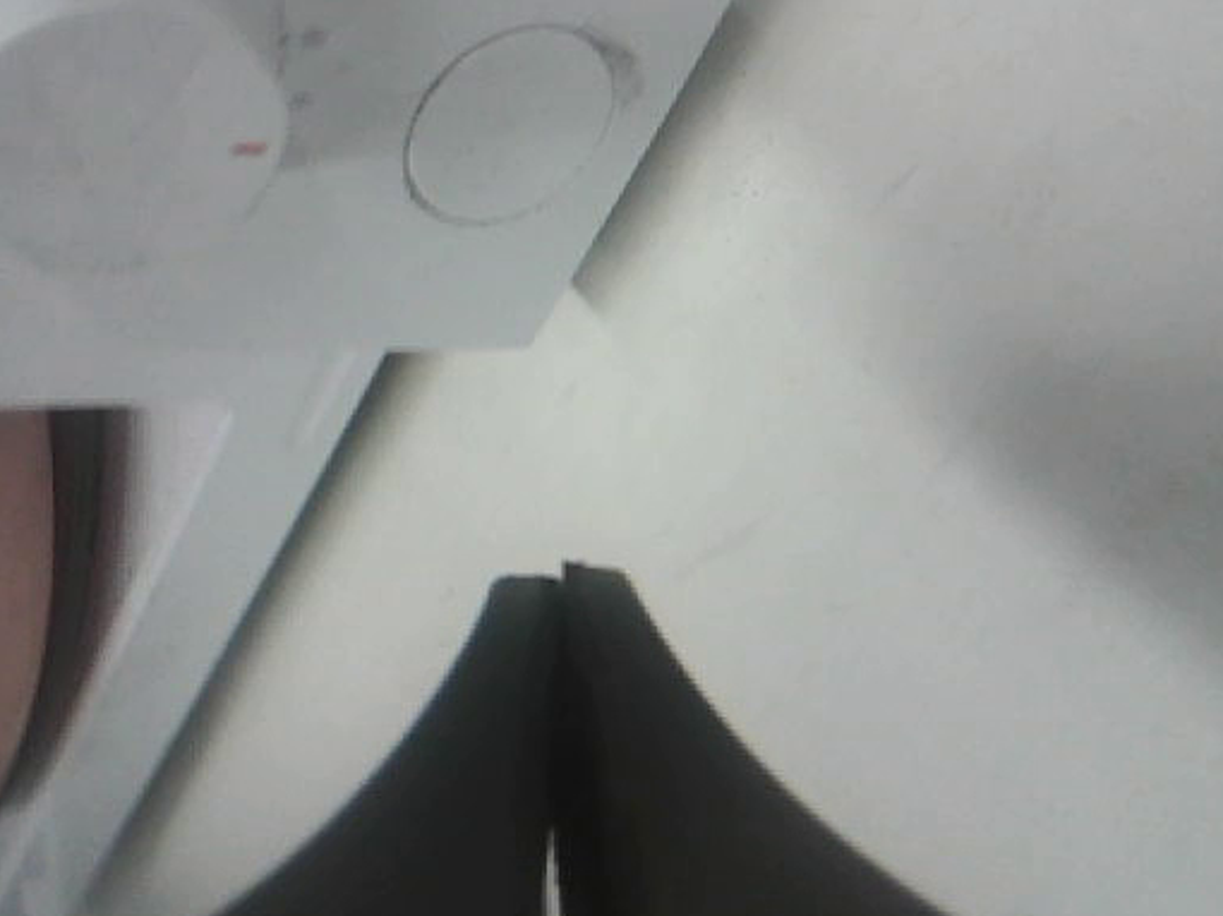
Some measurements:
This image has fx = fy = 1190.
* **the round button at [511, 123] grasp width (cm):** 3.6
